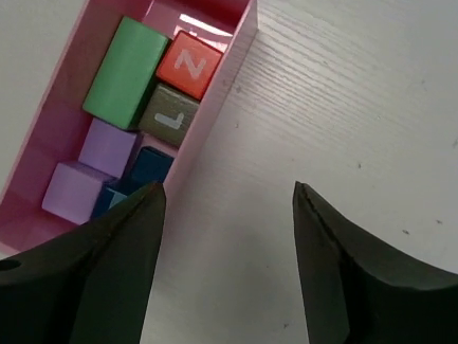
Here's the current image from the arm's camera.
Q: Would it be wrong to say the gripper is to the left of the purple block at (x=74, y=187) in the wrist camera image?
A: yes
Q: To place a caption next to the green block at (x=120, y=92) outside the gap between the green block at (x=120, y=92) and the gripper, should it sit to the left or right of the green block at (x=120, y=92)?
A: left
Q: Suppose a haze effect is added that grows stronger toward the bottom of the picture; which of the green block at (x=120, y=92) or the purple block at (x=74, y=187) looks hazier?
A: the purple block
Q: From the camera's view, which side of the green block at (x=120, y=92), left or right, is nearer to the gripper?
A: right
